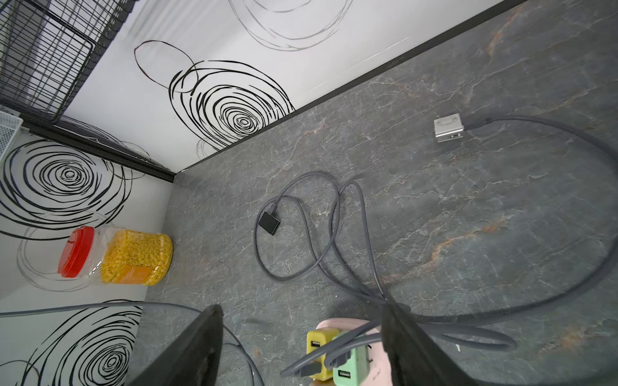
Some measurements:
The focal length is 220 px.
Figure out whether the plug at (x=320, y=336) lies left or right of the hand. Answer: Right, I think.
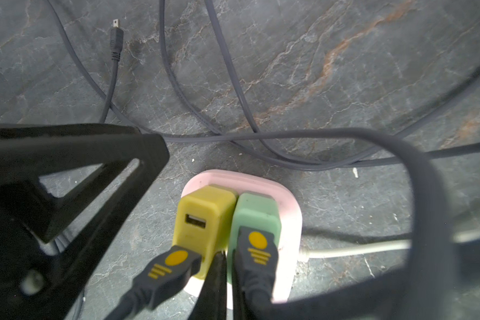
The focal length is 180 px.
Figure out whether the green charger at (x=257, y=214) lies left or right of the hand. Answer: Right, I think.
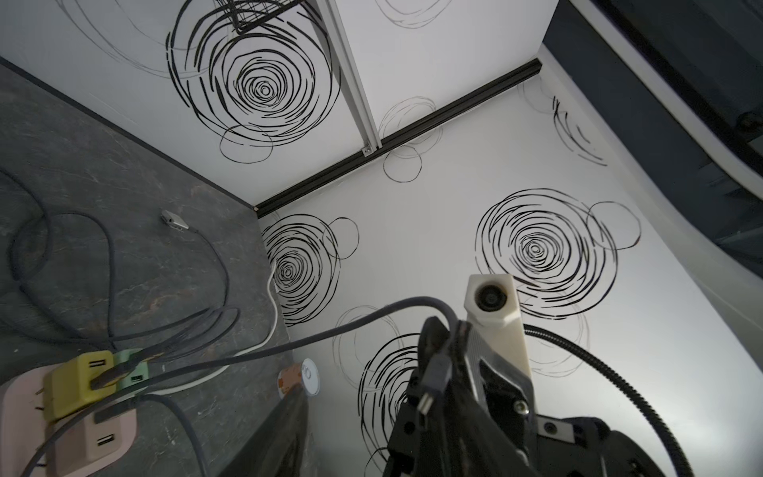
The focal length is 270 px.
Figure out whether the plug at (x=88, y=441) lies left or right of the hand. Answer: Left, I think.
